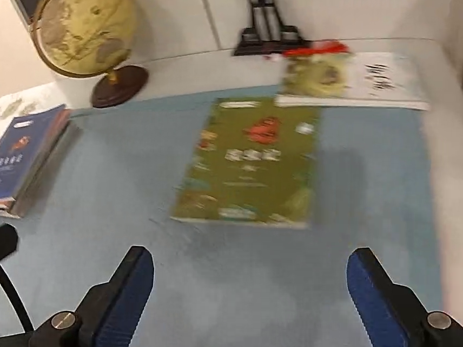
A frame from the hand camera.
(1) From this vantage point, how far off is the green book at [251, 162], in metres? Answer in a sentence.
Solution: The picture puts the green book at [251, 162] at a depth of 0.427 metres.
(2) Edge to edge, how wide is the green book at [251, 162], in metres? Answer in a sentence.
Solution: In reality, the green book at [251, 162] is 0.168 metres wide.
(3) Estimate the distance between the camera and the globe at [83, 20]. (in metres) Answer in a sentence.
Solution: Along the camera's viewing axis, the globe at [83, 20] is 0.468 metres out.
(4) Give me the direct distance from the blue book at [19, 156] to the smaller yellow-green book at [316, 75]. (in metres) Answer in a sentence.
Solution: A string stretched from the blue book at [19, 156] to the smaller yellow-green book at [316, 75] would measure 0.536 metres.
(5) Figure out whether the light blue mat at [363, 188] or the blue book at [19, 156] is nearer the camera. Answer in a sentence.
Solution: Looking at the blue book at [19, 156] and the light blue mat at [363, 188], what sits nearer the lens is the light blue mat.
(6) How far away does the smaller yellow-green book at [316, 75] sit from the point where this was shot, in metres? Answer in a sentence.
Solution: The smaller yellow-green book at [316, 75] has a depth from the camera of 0.516 metres.
